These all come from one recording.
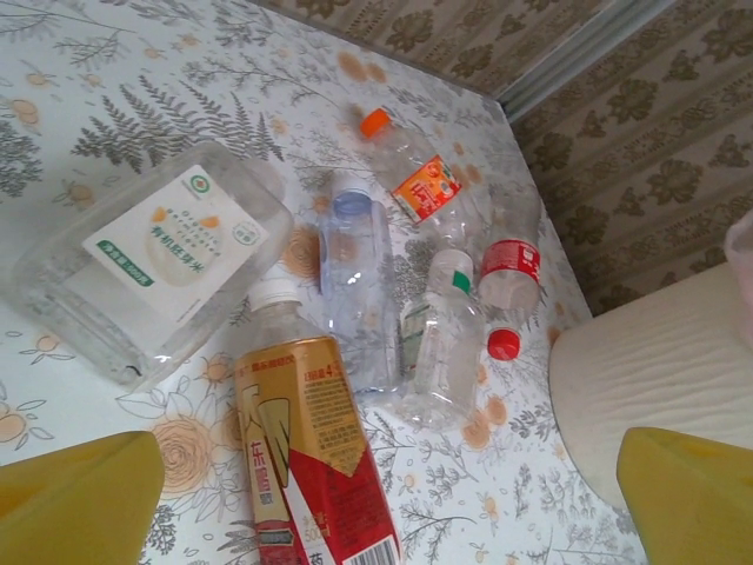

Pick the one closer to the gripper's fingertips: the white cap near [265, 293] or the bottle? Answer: the white cap
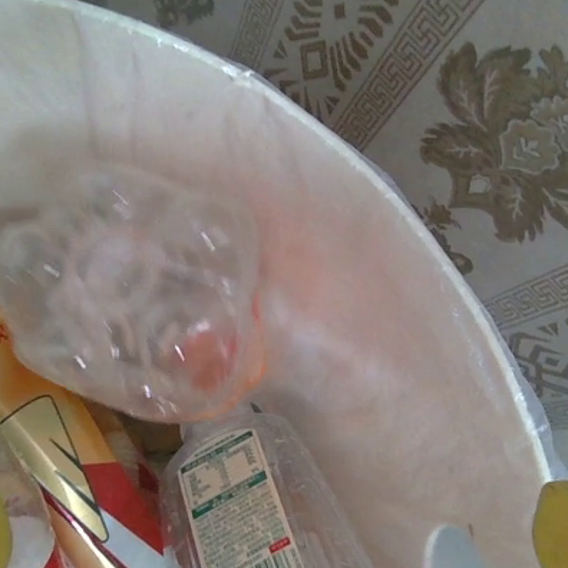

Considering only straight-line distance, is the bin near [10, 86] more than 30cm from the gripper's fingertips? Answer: no
